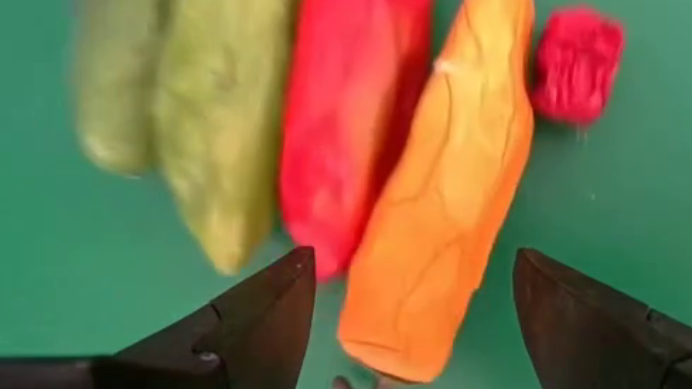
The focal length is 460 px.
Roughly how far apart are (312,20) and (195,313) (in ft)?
0.27

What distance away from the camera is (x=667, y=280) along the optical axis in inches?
5.12

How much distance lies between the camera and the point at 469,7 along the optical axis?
0.12m

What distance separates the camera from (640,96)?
136mm

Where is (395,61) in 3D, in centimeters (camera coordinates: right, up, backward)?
(1.3, 3.5, -11.9)

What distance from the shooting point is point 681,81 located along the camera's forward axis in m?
0.13

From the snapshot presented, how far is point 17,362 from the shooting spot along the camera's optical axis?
0.04 metres

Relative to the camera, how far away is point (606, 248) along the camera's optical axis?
13.5 cm

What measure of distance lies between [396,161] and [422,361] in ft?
0.17

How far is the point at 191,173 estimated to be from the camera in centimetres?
12.9

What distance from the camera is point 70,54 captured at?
19.7 cm

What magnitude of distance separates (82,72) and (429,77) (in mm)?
106

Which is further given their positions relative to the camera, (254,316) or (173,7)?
(173,7)

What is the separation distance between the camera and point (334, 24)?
4.76 inches

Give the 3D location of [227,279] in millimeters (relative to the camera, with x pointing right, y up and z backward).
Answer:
(-42, -30, -168)

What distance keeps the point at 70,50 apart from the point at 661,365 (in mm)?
226

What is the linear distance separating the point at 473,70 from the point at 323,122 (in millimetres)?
41

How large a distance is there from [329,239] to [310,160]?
2.2cm

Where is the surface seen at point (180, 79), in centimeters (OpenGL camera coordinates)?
(-4.6, 3.2, -13.0)

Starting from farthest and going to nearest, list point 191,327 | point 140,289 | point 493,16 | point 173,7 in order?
point 140,289 → point 173,7 → point 493,16 → point 191,327

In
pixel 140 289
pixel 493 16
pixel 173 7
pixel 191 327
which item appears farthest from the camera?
pixel 140 289

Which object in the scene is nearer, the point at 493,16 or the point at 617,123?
the point at 493,16
